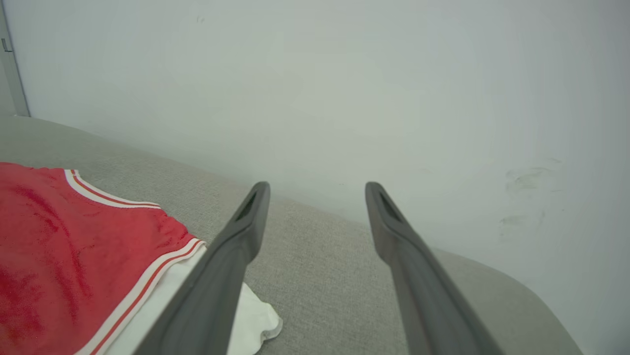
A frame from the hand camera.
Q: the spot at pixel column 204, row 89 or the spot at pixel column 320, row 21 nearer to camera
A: The spot at pixel column 320, row 21.
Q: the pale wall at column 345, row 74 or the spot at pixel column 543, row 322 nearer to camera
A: The spot at pixel column 543, row 322.
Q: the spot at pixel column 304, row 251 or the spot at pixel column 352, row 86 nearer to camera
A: The spot at pixel column 304, row 251.
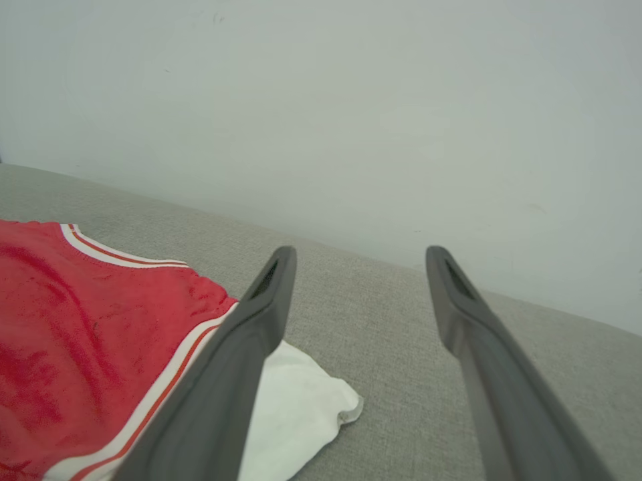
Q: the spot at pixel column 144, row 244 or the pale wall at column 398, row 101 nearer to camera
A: The spot at pixel column 144, row 244.
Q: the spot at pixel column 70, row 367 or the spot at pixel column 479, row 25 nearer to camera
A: The spot at pixel column 70, row 367.
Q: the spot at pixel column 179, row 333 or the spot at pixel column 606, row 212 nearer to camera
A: The spot at pixel column 179, row 333.
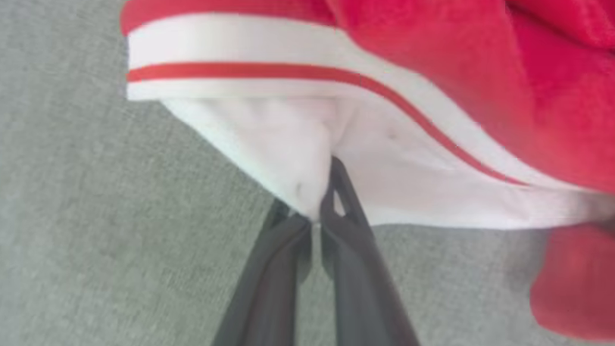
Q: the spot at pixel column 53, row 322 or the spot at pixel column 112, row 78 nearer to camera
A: The spot at pixel column 112, row 78.
